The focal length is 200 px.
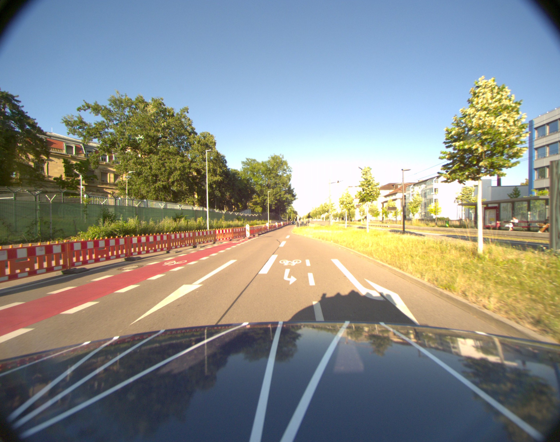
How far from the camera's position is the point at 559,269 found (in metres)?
4.72

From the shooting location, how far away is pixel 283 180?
59.5 m

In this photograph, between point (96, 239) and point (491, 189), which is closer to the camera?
point (96, 239)

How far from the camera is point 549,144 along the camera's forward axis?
99.3 feet

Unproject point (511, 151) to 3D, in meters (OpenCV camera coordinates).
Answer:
(6.36, -1.99, 5.44)

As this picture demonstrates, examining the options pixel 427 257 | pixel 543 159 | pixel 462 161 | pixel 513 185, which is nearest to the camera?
pixel 462 161

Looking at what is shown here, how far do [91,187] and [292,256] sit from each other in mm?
61294

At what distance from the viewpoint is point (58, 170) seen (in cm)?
4273

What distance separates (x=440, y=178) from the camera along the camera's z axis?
277 inches

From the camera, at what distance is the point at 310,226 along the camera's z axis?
3085 centimetres

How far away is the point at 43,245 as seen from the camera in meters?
9.65

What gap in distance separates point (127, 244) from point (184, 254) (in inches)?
110

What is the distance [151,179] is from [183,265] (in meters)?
25.1

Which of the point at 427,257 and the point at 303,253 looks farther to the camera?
the point at 303,253

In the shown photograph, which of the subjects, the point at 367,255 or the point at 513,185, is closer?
the point at 367,255

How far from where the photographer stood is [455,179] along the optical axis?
21.9 feet

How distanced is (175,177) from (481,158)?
101 ft

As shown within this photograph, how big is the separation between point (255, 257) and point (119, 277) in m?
4.96

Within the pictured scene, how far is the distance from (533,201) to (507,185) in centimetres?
5274

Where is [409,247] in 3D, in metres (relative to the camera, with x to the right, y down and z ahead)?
(6.09, 1.16, 9.33)

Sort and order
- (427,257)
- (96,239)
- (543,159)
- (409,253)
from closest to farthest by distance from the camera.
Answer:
(427,257) → (409,253) → (96,239) → (543,159)

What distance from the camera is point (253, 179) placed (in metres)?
56.4

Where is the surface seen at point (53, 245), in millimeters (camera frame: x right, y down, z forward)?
(-10921, 1059, 9434)
